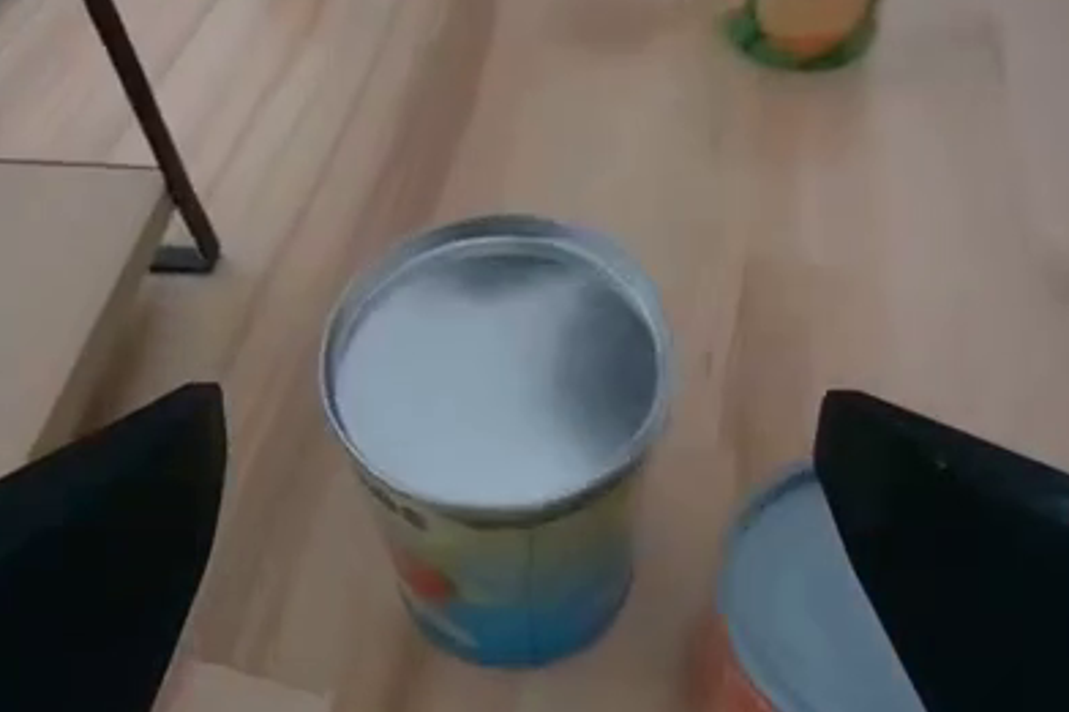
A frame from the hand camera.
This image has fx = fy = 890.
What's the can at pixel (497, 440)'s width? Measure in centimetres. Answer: 5.8
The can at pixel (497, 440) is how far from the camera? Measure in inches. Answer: 6.4
